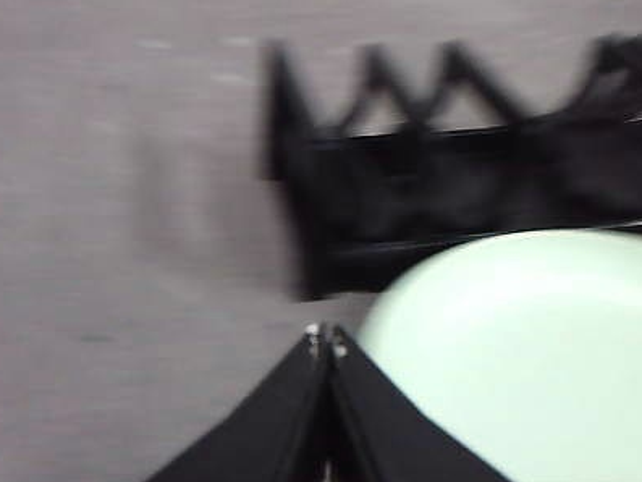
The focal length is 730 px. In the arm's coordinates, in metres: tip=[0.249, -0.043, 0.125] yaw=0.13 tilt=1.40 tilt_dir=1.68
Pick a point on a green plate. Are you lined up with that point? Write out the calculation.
Green plate: at (605, 371)
Spot straight below the gripper: below the image
Error right in the image ≈ 0.127 m
Error up in the image ≈ 0.128 m
Image right, in the arm's axes = (cos(yaw), sin(yaw)) = (cos(0.13), sin(0.13)) = (0.992, 0.130)
Image up, in the arm's axes = (-sin(yaw), cos(yaw)) = (-0.130, 0.992)
Move = error right * image right + error up * image up = 0.127 * (0.992, 0.130) + 0.128 * (-0.130, 0.992) = (0.109, 0.143) m
Target = tip + move = (0.249, -0.043) + (0.109, 0.143) = (0.358, 0.100) m
Distance to move = sqrt(0.109^2 + 0.143^2) = 0.180 m
Lined up (within 0.02 m)? 0.180 >= 0.02, so no
